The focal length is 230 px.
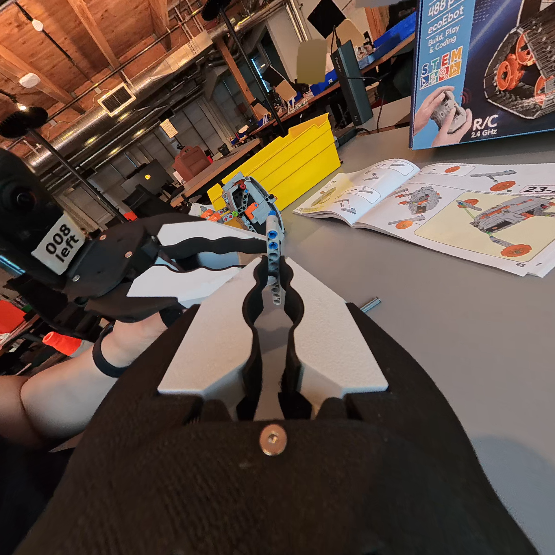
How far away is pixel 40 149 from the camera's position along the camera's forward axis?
4.836 meters

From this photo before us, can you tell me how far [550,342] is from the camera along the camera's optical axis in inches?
4.85

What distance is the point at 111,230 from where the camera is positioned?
7.85 inches

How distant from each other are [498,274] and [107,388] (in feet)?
1.260

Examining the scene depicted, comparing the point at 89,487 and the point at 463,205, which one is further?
the point at 463,205

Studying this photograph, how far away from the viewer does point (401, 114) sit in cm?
53.3

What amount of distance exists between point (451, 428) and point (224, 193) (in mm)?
365

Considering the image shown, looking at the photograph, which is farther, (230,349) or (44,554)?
(230,349)

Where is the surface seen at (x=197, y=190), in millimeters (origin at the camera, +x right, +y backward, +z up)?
(-556, -1620, 604)

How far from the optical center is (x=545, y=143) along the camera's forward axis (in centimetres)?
22.5

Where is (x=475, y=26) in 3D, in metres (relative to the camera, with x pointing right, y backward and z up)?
(0.192, -0.225, 0.243)

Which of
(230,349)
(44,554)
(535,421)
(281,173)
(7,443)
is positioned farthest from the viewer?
(281,173)

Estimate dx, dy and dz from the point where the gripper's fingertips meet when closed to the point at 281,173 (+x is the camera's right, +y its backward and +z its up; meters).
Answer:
(0.009, -0.310, 0.193)

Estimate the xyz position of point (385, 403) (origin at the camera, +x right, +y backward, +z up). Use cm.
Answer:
(2.8, -6.0, -3.3)

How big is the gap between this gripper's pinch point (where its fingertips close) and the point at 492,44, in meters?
0.296

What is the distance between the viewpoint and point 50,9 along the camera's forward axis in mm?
3099

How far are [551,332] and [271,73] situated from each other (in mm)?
3827

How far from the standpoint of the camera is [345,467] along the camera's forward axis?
4.6cm

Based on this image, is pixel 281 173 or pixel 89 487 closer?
pixel 89 487

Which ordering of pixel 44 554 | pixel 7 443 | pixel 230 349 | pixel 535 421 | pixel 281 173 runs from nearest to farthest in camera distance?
pixel 44 554 → pixel 230 349 → pixel 535 421 → pixel 7 443 → pixel 281 173

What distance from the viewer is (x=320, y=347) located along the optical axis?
7.6 centimetres

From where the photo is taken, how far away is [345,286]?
23.6cm

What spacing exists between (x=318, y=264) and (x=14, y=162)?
25.9cm

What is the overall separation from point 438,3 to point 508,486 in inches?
16.21

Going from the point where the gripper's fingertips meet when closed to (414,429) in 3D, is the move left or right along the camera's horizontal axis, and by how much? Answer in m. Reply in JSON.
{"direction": "right", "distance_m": 0.034}

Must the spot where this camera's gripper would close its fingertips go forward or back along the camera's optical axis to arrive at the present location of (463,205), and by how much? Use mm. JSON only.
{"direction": "forward", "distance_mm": 70}

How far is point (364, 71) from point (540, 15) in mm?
2185
